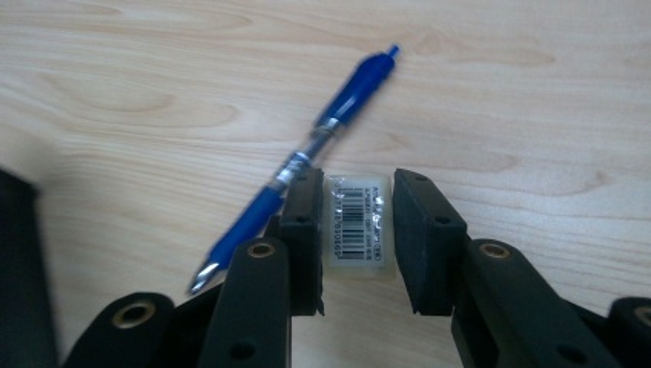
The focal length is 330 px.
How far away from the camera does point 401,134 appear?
0.153 meters

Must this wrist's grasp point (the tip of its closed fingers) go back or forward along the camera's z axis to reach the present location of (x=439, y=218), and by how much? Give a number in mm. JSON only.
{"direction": "back", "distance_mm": 35}

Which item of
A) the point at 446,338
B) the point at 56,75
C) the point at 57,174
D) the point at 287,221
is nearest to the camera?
the point at 287,221

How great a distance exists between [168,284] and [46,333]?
0.174 ft

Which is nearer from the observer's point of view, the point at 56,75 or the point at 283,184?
the point at 283,184

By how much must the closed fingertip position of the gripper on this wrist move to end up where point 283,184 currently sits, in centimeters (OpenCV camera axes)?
(-2.6, -0.6, 2.9)

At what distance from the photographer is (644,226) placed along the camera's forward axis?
124 millimetres

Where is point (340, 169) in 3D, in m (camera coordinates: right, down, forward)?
(0.007, -0.006, 0.151)

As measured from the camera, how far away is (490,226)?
5.21 inches

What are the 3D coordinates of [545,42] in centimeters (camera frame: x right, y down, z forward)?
(10.7, -6.8, 16.0)

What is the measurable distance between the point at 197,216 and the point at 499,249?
4.99 inches

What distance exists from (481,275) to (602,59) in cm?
15.0

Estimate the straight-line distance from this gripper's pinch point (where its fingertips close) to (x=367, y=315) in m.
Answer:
0.047

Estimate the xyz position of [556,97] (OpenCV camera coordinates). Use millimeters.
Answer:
(104, -39, 148)

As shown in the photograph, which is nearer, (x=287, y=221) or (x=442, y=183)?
(x=287, y=221)

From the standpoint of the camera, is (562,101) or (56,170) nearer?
(562,101)

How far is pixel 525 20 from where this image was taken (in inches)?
6.54

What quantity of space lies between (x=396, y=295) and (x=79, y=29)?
0.846 feet

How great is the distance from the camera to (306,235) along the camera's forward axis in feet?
0.249

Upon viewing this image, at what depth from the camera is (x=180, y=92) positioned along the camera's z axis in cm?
18.5

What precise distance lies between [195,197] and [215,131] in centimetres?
3.6

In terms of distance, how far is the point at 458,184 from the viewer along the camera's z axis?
0.141m

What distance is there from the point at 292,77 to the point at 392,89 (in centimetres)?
5.3

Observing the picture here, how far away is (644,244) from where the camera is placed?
0.399 ft

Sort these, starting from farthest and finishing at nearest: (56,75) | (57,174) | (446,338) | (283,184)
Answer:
(56,75)
(57,174)
(283,184)
(446,338)

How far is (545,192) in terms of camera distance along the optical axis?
0.439ft

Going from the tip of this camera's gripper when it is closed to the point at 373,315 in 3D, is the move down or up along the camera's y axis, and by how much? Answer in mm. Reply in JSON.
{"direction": "down", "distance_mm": 44}
